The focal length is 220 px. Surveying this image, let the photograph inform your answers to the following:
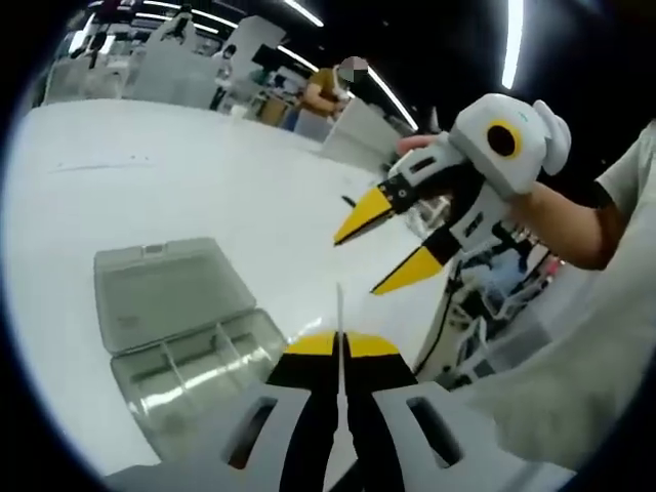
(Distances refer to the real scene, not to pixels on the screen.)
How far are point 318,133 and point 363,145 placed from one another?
37.3 centimetres

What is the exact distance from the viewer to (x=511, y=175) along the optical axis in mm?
113

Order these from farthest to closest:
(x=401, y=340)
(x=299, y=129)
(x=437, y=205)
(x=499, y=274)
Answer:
(x=499, y=274), (x=299, y=129), (x=437, y=205), (x=401, y=340)

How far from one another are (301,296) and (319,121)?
4.683ft

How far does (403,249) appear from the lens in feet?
2.236

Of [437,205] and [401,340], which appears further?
[437,205]

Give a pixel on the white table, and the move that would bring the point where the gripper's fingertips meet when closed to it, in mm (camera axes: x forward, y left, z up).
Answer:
(154, 196), offset (135, 299, 120)

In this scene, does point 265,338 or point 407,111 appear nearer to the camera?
point 265,338

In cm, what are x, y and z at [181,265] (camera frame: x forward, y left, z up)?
(20.5, 18.1, -3.2)

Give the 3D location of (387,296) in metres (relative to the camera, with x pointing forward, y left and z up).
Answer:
(0.422, -0.102, -0.118)

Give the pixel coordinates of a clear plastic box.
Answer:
(202, 370)

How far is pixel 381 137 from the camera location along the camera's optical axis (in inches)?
56.14

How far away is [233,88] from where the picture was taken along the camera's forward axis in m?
2.061

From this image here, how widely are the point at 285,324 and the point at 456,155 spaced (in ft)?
0.849

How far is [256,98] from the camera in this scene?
2.382 meters

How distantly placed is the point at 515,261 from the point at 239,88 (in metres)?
3.805

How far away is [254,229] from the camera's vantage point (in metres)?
0.357

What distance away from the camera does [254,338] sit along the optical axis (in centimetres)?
20.6

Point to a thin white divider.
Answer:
[339,308]

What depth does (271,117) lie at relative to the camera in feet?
11.465
